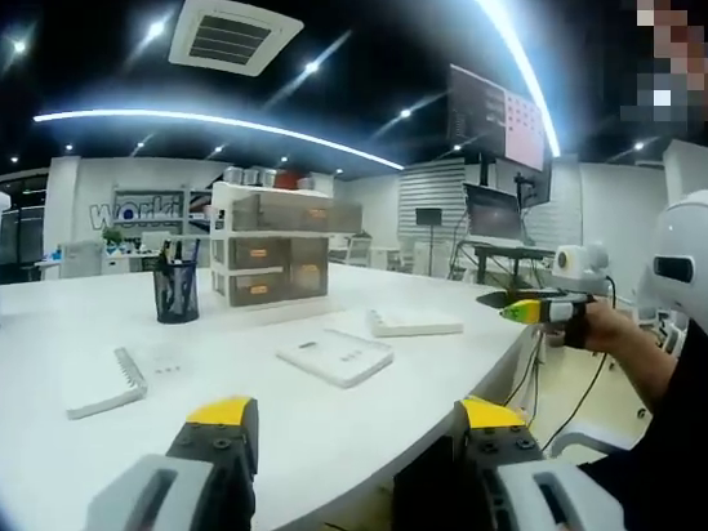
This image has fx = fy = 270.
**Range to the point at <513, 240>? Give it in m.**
1.021

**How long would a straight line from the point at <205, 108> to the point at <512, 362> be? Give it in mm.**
4116

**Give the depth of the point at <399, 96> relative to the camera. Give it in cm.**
295.0

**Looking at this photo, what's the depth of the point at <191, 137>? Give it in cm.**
370.8

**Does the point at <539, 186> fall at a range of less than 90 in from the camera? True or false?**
true

